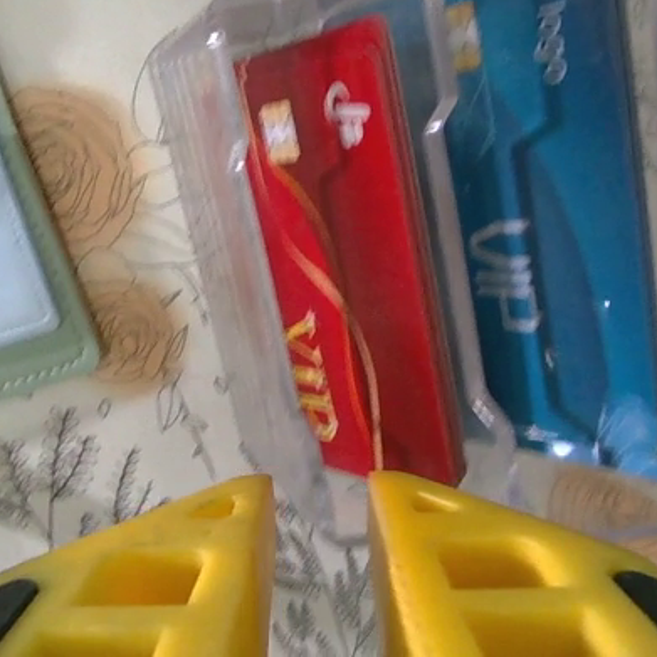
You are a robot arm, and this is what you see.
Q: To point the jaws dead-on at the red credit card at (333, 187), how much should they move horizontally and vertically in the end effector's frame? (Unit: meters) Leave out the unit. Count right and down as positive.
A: (0.003, -0.032)
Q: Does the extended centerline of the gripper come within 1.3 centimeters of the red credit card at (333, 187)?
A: no
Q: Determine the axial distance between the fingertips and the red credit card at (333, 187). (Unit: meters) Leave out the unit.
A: 0.043
